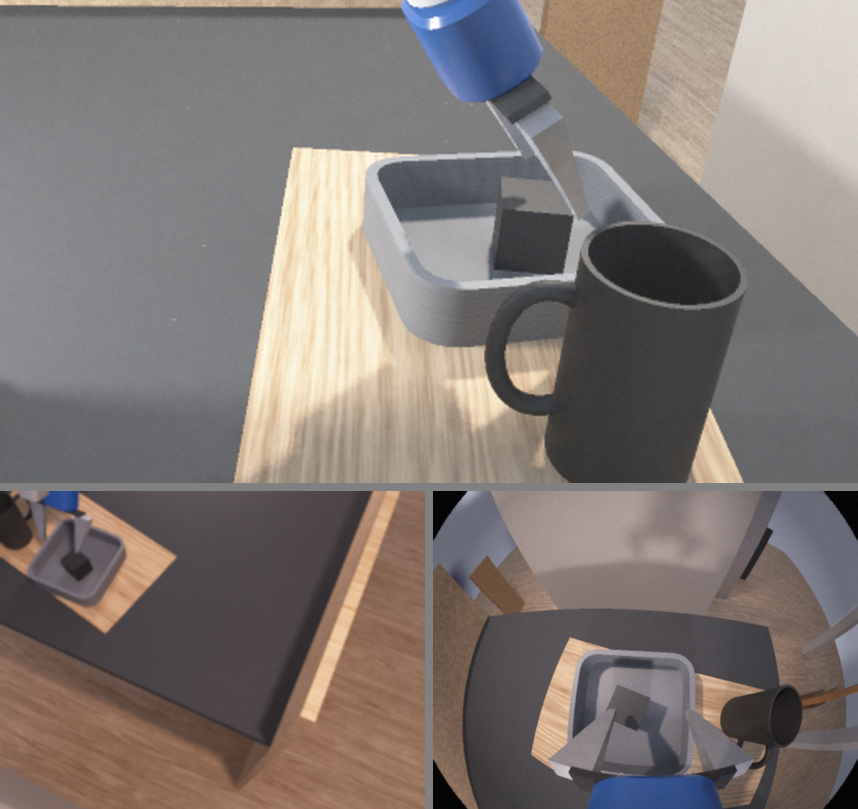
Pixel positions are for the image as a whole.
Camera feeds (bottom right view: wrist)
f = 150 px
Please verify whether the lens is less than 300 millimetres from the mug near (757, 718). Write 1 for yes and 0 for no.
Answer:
1
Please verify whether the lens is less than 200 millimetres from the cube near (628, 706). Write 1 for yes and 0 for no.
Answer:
1
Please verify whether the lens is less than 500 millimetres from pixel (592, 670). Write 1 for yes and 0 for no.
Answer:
1
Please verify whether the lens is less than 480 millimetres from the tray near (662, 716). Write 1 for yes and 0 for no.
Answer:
1
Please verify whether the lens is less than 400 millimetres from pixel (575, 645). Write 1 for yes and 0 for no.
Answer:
1
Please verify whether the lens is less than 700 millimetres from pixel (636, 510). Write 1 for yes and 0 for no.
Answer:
1
